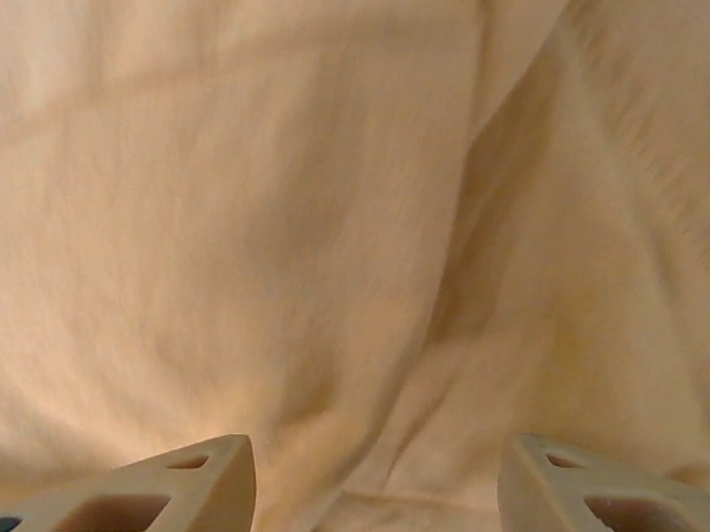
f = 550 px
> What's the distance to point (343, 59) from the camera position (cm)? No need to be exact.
Somewhere near 10 cm.
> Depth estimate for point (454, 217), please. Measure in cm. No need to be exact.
It's about 10 cm away.
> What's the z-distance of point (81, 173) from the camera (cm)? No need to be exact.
That's 12 cm.
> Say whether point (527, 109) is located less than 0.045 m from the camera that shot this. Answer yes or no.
No.
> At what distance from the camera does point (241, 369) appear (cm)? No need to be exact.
The camera is 12 cm from point (241, 369).
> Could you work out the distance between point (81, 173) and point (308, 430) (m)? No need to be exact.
About 0.07 m apart.
